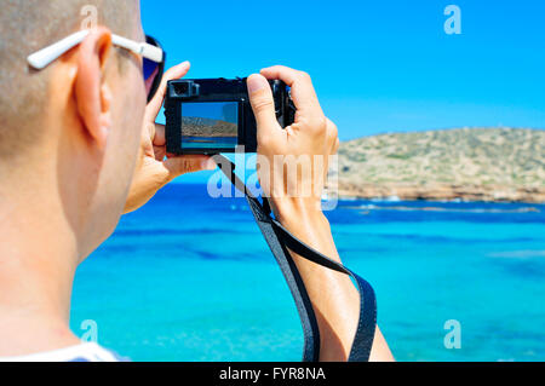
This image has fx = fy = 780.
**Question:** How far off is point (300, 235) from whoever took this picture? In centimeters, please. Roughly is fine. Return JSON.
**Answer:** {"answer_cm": 68}

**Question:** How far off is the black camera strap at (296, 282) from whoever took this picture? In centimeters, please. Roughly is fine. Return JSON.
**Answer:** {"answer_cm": 68}

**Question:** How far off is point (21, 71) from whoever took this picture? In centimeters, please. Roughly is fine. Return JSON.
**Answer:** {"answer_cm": 52}

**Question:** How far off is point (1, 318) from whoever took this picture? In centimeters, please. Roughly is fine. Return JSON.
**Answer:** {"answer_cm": 50}

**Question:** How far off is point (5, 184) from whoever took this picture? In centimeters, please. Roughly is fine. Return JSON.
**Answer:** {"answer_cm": 52}

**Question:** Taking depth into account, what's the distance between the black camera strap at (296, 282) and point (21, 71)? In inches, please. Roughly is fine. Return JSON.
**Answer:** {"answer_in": 12}

